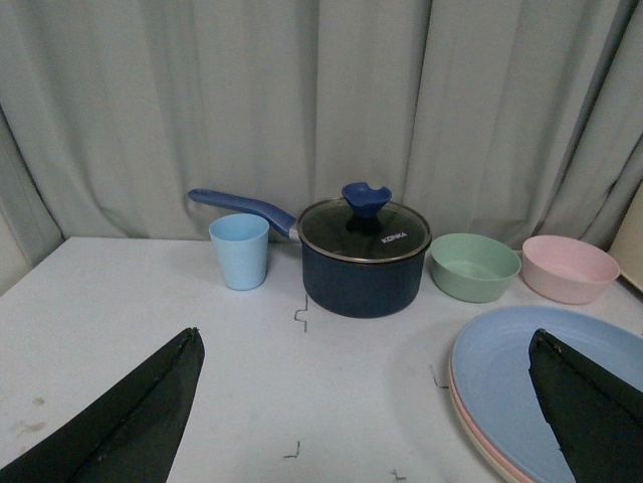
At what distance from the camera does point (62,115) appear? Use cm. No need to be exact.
52 cm

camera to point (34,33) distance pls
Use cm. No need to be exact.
47 cm

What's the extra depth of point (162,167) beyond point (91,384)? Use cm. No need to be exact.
15 cm

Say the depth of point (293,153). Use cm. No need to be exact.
54 cm

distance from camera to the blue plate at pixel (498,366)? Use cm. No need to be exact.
42 cm

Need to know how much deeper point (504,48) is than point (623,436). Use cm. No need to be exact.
39 cm

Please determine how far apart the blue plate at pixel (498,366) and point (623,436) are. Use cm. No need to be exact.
38 cm

